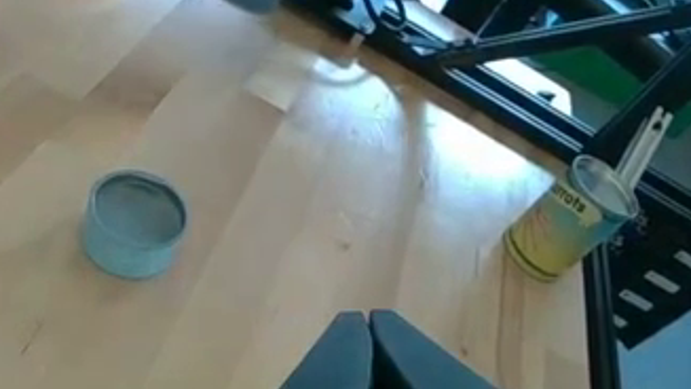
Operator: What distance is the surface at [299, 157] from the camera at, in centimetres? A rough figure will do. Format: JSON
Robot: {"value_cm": 59}
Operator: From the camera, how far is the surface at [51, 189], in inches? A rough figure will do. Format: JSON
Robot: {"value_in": 18}
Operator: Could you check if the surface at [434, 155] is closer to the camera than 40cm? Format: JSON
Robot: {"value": false}
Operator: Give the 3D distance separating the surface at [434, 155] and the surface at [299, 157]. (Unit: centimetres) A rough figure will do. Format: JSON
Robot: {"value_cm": 17}
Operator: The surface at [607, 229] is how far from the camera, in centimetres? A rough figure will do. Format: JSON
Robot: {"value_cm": 60}
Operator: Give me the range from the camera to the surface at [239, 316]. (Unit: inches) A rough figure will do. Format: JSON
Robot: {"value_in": 18}
